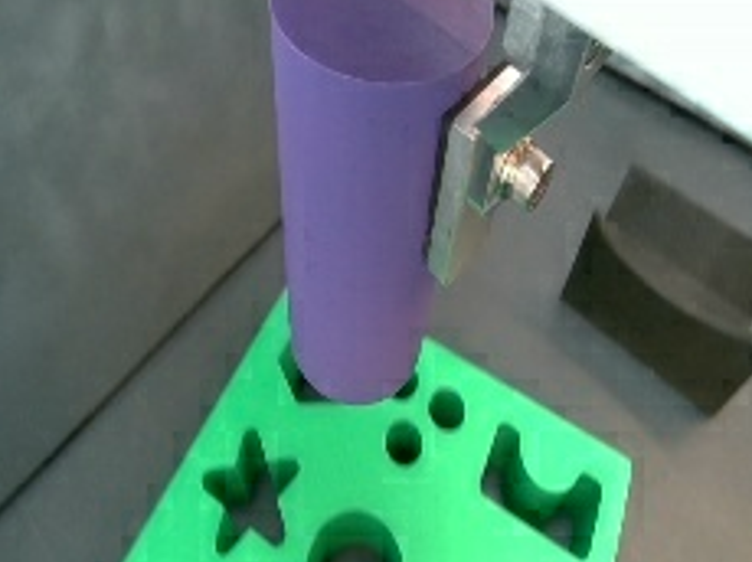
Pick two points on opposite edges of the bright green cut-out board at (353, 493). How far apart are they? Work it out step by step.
True size ≈ 26.1 cm
Edge pixels: (165, 493), (626, 493)
Apparent size = 626 - 165 = 461 px
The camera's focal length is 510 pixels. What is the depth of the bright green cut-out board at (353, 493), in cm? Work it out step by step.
Distance from the camera = focal length × true size / apparent size = 510 × 26.1 / 461 = 28.9 cm
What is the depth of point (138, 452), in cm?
35.8
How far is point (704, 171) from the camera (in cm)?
46.5
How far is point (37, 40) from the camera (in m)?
0.34
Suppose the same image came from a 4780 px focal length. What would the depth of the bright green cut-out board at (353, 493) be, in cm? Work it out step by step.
Distance from the camera = focal length × true size / apparent size = 4780 × 26.1 / 461 = 270.6 cm
